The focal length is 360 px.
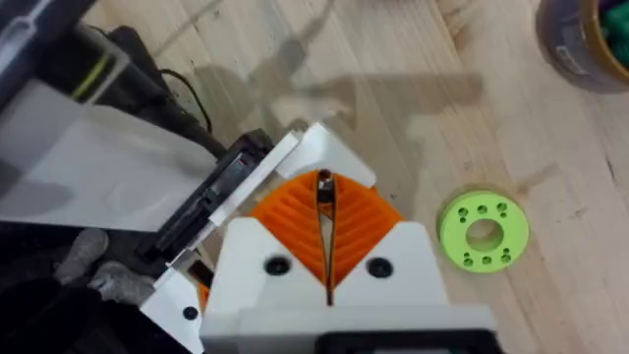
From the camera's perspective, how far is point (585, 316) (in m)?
0.405

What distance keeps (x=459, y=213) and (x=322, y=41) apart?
0.752 feet

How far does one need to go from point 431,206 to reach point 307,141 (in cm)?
22.9

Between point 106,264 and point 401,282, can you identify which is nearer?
point 401,282

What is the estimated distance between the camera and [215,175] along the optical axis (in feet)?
0.688

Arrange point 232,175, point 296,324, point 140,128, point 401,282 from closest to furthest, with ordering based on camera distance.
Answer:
point 296,324, point 401,282, point 140,128, point 232,175

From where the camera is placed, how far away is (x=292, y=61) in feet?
1.234

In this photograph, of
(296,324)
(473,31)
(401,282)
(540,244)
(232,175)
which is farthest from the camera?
(540,244)

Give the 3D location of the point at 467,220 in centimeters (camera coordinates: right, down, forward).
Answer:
(15.4, 5.1, 37.4)

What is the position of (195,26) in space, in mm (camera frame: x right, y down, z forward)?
(-130, -154, 379)

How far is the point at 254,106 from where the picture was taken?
39.1 cm

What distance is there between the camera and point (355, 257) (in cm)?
14.6

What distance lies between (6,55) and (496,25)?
0.376m

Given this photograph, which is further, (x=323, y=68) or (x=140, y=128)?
(x=323, y=68)

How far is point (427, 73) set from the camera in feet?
1.195

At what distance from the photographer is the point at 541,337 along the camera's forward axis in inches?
16.42

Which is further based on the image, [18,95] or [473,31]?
[473,31]

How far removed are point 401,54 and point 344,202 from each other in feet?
0.796

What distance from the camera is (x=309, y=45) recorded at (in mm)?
371

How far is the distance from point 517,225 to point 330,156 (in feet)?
0.843

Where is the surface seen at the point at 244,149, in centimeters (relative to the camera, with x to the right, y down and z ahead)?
(-4.4, -1.3, 21.1)

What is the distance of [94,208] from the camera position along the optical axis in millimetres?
168

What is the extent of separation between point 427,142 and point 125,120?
0.295 metres
